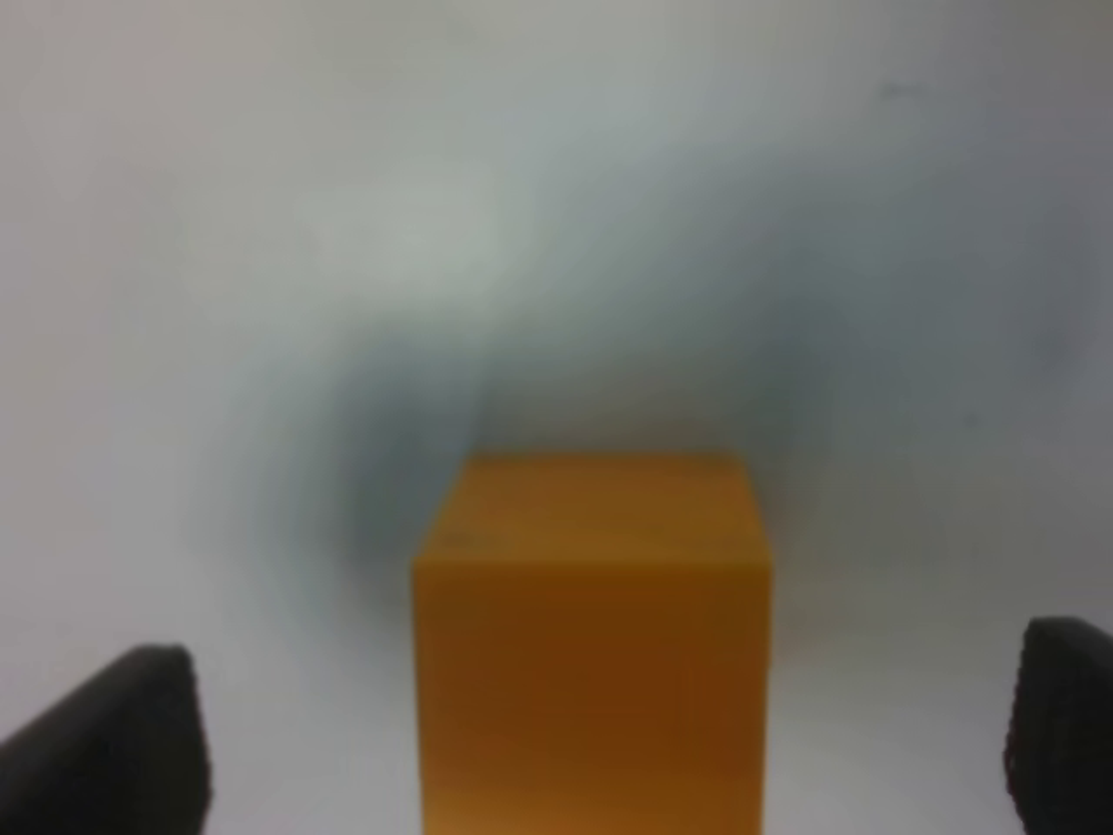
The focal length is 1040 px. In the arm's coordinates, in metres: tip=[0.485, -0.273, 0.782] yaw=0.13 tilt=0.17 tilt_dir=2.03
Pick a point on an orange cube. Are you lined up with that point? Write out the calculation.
Orange cube: at (592, 644)
Spot straight below the gripper: (593, 693)
Offset right in the image ≈ 0.000 m
Offset up in the image ≈ 0.007 m
Image right, in the arm's axes = (cos(yaw), sin(yaw)) = (cos(0.13), sin(0.13)) = (0.992, 0.130)
Image up, in the arm's axes = (-sin(yaw), cos(yaw)) = (-0.130, 0.992)
Move = offset right * image right + offset up * image up = 0.000 * (0.992, 0.130) + 0.007 * (-0.130, 0.992) = (-0.001, 0.007) m
Target = tip + move = (0.485, -0.273) + (-0.001, 0.007) = (0.484, -0.266) m
Distance to move = sqrt((-0.001)^2 + 0.007^2) = 0.007 m
Lined up (within 0.02 m)? 0.007 < 0.02, so yes
